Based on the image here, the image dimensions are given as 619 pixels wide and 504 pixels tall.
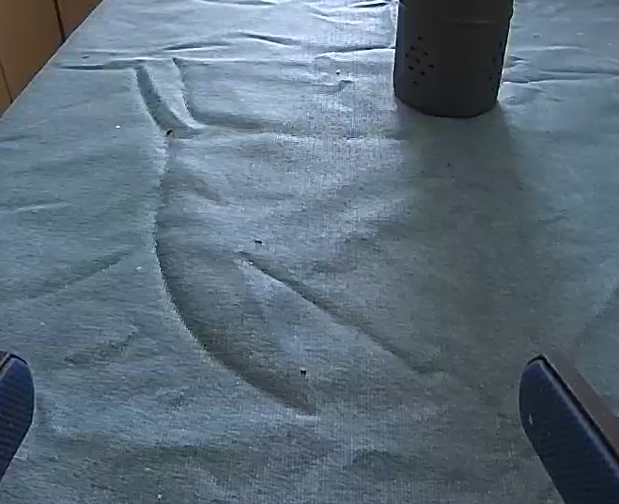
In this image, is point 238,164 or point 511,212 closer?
point 511,212

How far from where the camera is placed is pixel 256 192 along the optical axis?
312 millimetres

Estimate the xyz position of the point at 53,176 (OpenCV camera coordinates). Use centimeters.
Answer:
(-15.3, -4.3, 31.9)

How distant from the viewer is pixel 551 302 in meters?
0.257

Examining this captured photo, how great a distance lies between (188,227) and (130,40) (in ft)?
0.805

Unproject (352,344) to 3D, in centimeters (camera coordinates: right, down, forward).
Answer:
(1.8, 3.9, 24.2)

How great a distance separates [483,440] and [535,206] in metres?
0.149

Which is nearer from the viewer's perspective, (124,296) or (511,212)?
(124,296)

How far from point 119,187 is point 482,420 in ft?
0.740

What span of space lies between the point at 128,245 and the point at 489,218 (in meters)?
0.189

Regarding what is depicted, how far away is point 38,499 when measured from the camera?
0.184m

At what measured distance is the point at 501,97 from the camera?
38.6cm

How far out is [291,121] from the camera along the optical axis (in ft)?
1.185

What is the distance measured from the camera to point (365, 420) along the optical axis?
217 mm

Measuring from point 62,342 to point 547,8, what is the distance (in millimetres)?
530

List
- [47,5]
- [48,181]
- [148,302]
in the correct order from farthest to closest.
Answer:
1. [47,5]
2. [48,181]
3. [148,302]

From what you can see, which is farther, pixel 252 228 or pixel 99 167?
pixel 99 167

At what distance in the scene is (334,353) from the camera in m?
0.240

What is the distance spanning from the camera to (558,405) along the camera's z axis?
0.297 feet

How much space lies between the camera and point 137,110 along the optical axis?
370mm

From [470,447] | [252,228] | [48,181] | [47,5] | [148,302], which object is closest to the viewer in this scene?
[470,447]

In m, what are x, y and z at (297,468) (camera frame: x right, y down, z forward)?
(-0.004, 0.080, 0.202)

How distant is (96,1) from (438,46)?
1.505 meters
